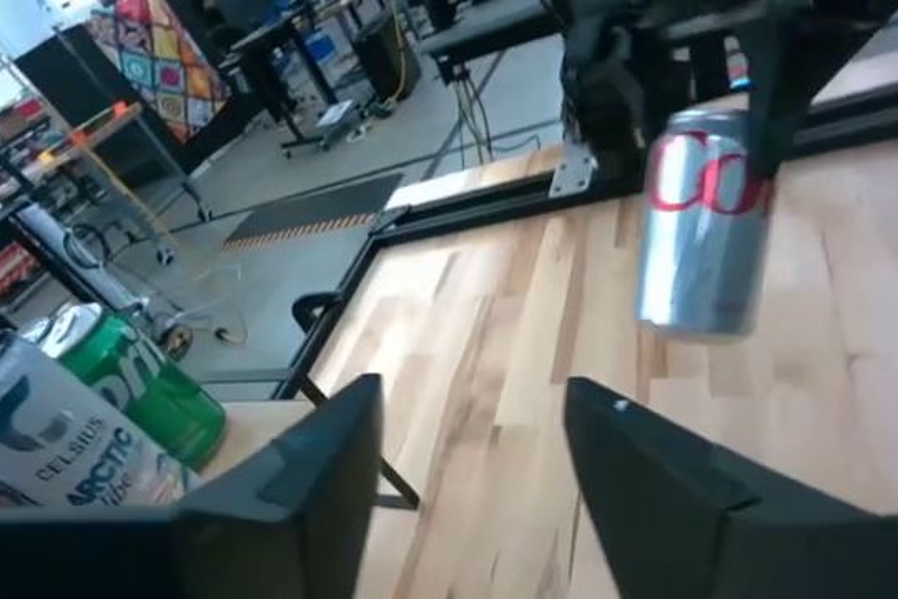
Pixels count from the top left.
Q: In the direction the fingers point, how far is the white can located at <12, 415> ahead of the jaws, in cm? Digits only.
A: 11.6
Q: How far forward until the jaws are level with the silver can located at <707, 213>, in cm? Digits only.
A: 17.7
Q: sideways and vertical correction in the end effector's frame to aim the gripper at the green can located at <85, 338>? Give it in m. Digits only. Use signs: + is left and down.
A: 0.215, 0.073
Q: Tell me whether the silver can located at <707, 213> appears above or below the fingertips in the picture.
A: Above.
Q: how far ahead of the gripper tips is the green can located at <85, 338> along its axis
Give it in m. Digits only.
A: 0.197
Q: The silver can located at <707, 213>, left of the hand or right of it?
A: right
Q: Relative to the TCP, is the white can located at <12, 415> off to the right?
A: No.
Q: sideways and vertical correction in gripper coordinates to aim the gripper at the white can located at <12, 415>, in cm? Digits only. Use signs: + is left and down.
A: 20.0, 7.6
